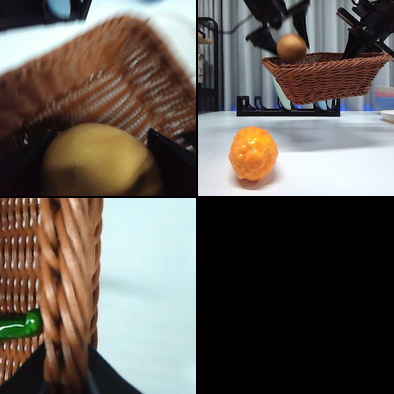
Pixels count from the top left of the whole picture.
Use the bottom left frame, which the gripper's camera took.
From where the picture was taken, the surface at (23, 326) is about 14.2 cm away.
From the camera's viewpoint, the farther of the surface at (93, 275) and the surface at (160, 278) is the surface at (160, 278).
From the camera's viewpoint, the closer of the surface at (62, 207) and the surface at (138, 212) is the surface at (62, 207).
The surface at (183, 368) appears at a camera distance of 26.3 cm.
